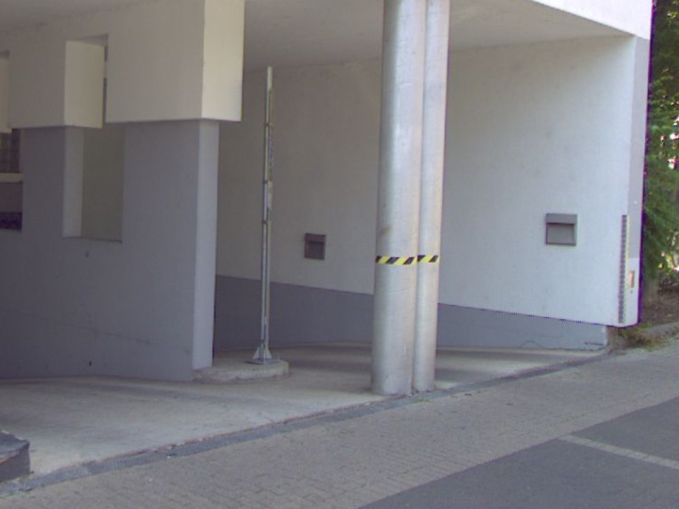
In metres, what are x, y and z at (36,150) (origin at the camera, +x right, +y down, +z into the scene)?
(-3.09, -1.04, 9.21)

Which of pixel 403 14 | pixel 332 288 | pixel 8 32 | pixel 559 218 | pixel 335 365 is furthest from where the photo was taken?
pixel 332 288

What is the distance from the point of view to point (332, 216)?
11.9 metres

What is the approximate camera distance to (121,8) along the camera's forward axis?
8.20 metres

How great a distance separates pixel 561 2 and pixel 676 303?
6.10 meters

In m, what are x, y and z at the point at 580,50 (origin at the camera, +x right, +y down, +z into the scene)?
(2.33, -1.98, 10.12)

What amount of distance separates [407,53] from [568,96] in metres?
3.64

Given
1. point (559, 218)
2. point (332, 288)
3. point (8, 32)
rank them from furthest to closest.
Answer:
point (332, 288), point (559, 218), point (8, 32)

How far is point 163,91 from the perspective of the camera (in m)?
7.93

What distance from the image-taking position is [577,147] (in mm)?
10105

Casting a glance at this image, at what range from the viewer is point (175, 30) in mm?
7808

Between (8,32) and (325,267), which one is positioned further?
(325,267)

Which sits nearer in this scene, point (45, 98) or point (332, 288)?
point (45, 98)

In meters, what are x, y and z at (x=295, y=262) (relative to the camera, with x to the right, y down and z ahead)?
(-0.58, 0.10, 12.28)

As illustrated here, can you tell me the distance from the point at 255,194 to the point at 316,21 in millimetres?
3790

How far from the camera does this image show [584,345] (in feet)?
33.4

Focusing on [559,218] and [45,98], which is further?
[559,218]

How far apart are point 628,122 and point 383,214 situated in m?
3.78

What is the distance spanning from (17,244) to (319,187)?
409 cm

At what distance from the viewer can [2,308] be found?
9671mm

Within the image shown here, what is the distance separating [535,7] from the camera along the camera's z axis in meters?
8.62

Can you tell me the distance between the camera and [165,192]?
810 centimetres

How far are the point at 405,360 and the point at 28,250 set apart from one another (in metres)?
4.33
